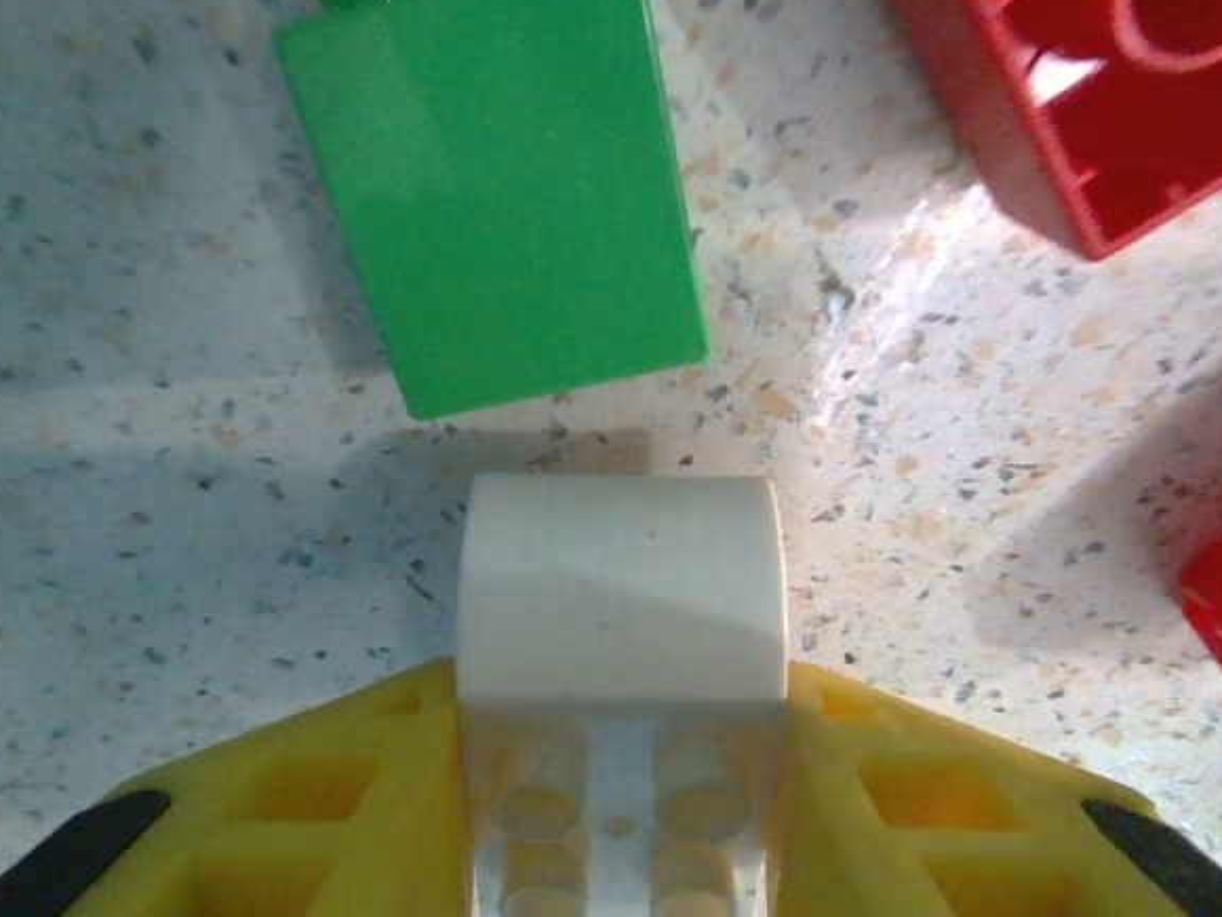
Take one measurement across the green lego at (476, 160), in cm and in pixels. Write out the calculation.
True size ≈ 3.1 cm
Endpoints: (330, 192), (668, 120)
Apparent size = √((668 - 330)² + (192 - 120)²) = 346 px
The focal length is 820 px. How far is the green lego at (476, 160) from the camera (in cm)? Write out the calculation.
Depth = focal length × true size / apparent size = 820 × 3.1 / 346 = 7.3 cm
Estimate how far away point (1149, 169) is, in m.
0.068
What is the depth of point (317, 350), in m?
0.097
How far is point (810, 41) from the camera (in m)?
0.082
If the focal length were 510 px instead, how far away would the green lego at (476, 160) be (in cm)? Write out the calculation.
Depth = focal length × true size / apparent size = 510 × 3.1 / 346 = 4.6 cm
